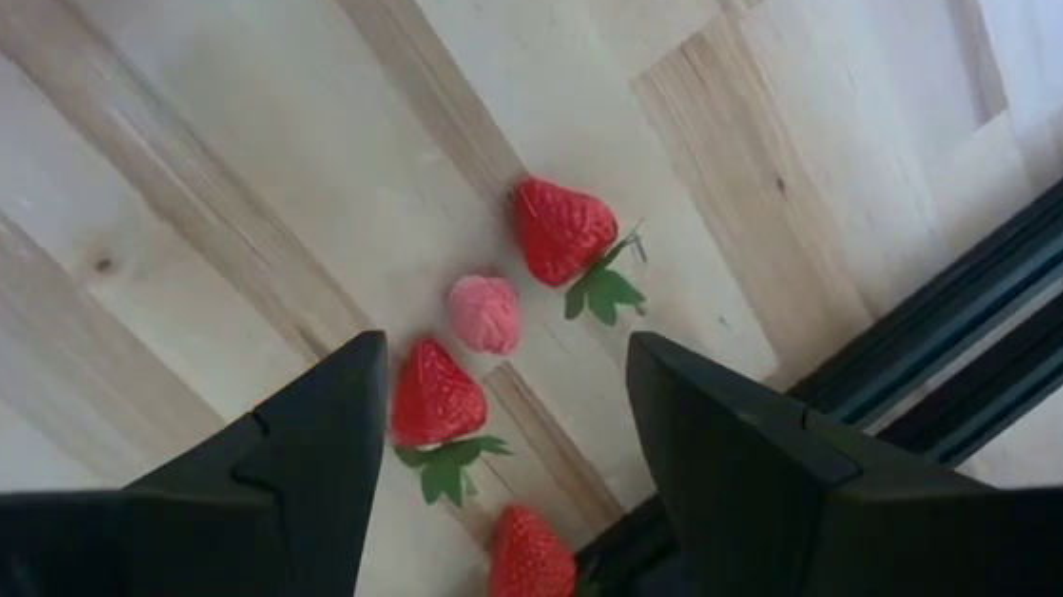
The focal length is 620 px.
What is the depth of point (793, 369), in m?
0.260
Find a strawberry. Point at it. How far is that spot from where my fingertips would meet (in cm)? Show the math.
Where the fingertips would meet: pixel (526, 359), depth ≈ 10.9 cm
Strawberry: pixel (533, 571), depth ≈ 22.7 cm
Ahead = object depth - fingertip depth = 22.7 - 10.9 = 11.8 cm
Right of the fingertips ≈ 1.4 cm
Down from the fingertips ≈ 9.9 cm
Total distance = √(ahead² + right² + down²) = √(11.8² + 1.4² + 9.9²) = 15.5 cm
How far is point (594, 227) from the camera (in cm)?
19.1
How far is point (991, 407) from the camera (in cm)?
26.8
